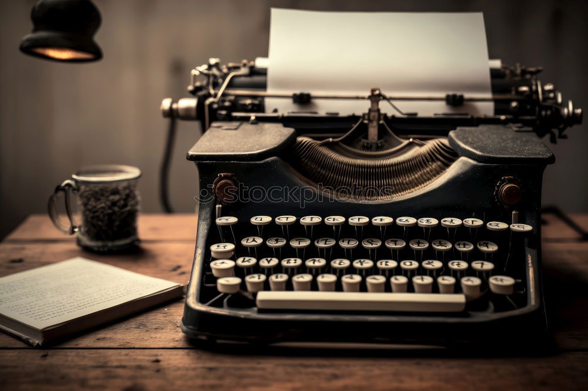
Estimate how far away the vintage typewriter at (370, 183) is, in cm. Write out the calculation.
Edges: (161, 110), (581, 110)
Physical size ≈ 37.5 cm
Size in pixels = 581 - 161 = 420 px
Focal length ≈ 1040 px
Distance = focal length · physical size / size in pixels = 1040 · 37.5 / 420 = 92.9 cm
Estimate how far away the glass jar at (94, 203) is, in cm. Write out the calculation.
Edges: (47, 208), (139, 208)
Physical size ≈ 9.5 cm
Size in pixels = 139 - 47 = 92 px
Distance = focal length · physical size / size in pixels = 1040 · 9.5 / 92 = 107.4 cm
